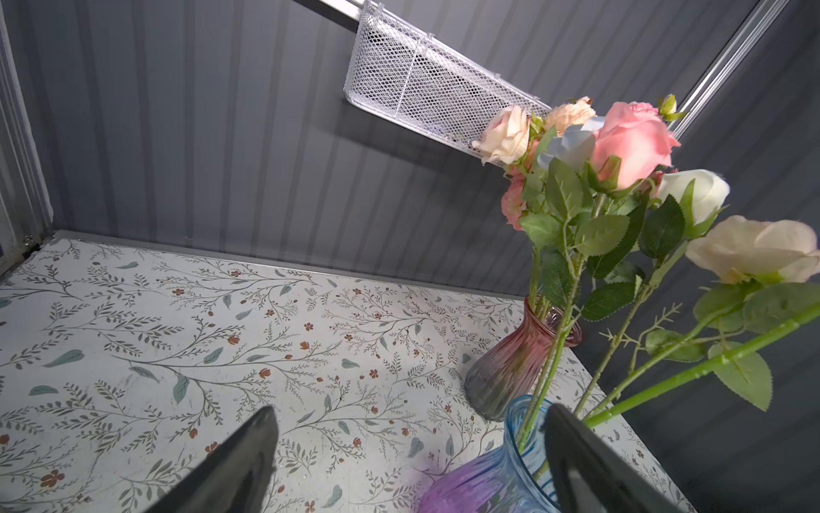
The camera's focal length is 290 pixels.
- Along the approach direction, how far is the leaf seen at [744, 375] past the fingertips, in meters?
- 0.113 meters
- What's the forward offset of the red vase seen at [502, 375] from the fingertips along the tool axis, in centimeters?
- 28.4 centimeters
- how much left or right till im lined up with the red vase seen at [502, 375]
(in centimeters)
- 15.8 centimeters to the right
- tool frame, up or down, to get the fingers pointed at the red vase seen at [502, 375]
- Down
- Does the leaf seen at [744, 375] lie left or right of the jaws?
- Right
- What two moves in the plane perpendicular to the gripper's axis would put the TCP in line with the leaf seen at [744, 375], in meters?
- 0.290 meters to the right / 0.108 meters down
